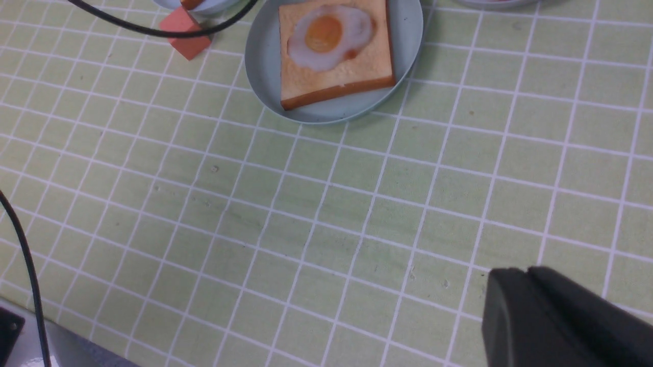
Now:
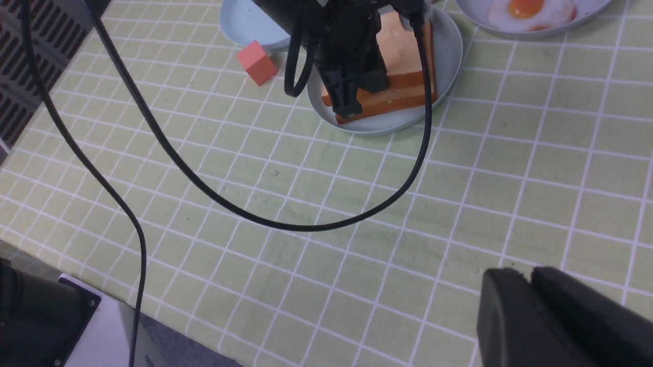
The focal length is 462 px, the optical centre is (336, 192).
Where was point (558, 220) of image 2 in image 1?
[531, 225]
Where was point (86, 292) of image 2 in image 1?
[8, 314]
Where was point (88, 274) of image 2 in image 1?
[8, 291]
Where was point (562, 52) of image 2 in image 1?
[534, 25]
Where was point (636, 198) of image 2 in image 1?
[614, 199]
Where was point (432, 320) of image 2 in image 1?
[398, 339]
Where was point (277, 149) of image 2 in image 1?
[215, 140]
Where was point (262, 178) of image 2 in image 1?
[200, 175]
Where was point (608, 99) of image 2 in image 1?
[584, 83]
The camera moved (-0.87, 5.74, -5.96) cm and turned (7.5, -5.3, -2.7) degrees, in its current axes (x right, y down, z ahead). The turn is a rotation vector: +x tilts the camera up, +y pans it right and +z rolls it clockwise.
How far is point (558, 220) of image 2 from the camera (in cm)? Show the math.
Same point in image 1: (531, 225)
Lens distortion: small
With the camera's turn undone = (531, 225) rotated by (-7.5, 5.3, 2.7) degrees = (585, 301)
Parallax in y = 301 - 220 = 81 px
Pixels from centre = 301 - 192 = 109 px
Depth = (focal length * move down - pixels from centre * move ahead) / parallax = (462 * 5.74 - 109 * (-5.96)) / 81 = (2651.88 - (-649.64)) / 81 = 3301.52 / 81 = 40.8 cm
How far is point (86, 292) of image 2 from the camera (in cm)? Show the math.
Same point in image 1: (8, 314)
Lens distortion: small
With the camera's turn undone = (8, 314) rotated by (-7.5, 5.3, 2.7) degrees = (50, 357)
Parallax in y = 357 - 292 = 65 px
Pixels from centre = 357 - 192 = 165 px
Depth = (focal length * move down - pixels from centre * move ahead) / parallax = (462 * 5.74 - 165 * (-5.96)) / 65 = (2651.88 - (-983.4)) / 65 = 3635.28 / 65 = 55.9 cm
